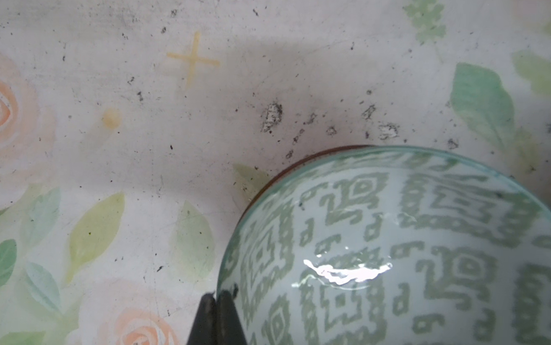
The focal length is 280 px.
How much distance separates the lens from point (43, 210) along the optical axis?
161 mm

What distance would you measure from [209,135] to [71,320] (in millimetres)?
147

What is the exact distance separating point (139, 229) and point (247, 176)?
0.076m

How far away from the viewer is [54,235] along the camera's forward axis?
164 millimetres

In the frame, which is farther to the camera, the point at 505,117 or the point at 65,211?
the point at 505,117

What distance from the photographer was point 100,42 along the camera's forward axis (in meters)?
0.156

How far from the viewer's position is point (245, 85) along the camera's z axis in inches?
6.76

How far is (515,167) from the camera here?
0.653 feet

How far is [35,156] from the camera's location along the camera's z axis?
0.515 feet

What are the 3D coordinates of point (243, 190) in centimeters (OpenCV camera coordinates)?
(-2.1, 1.0, 17.8)

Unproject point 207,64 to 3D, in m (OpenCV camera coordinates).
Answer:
(-0.043, -0.063, 0.167)

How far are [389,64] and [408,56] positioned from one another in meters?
0.012

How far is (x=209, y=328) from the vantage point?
0.076m

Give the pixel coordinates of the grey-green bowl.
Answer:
(413, 277)

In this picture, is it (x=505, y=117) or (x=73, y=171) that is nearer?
(x=73, y=171)

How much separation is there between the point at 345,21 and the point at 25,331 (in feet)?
0.916

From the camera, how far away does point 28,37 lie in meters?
0.149
